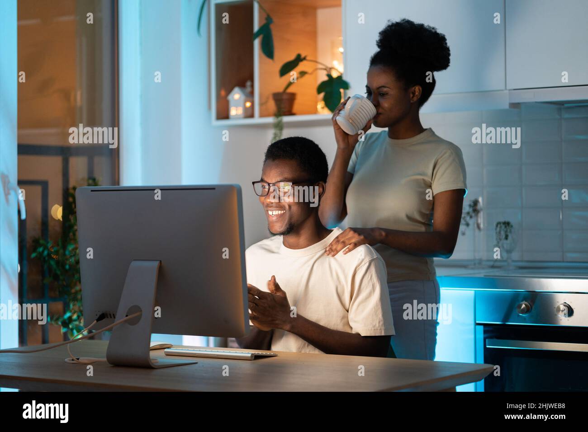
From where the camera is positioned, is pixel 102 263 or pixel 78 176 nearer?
pixel 102 263

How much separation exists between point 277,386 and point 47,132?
2134 mm

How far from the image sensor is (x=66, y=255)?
10.2ft

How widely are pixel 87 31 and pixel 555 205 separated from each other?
220 centimetres

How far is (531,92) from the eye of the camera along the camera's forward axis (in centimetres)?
272

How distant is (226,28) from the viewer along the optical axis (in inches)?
138

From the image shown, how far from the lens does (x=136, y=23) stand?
3.54 m

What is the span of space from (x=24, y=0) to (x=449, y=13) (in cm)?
168

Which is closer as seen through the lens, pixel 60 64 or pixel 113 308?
pixel 113 308

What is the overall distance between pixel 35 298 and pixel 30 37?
41.7 inches

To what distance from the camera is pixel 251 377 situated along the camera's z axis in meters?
1.44

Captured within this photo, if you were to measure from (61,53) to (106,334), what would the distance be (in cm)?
126

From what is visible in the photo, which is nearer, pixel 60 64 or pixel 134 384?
pixel 134 384

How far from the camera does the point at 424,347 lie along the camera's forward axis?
2.11m

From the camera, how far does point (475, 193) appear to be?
323 centimetres

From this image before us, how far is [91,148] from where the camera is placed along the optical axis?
11.2ft

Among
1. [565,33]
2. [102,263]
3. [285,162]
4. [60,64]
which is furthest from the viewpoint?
[60,64]

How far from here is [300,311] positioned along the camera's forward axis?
6.06ft

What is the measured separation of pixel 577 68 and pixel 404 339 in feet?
4.10

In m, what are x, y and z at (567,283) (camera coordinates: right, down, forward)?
(0.91, 0.23, 2.47)

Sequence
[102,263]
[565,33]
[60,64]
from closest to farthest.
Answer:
[102,263] < [565,33] < [60,64]

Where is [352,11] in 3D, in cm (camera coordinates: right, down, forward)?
(24, -84, 303)

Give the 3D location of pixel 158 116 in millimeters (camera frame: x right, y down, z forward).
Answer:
(-647, -475, 3527)
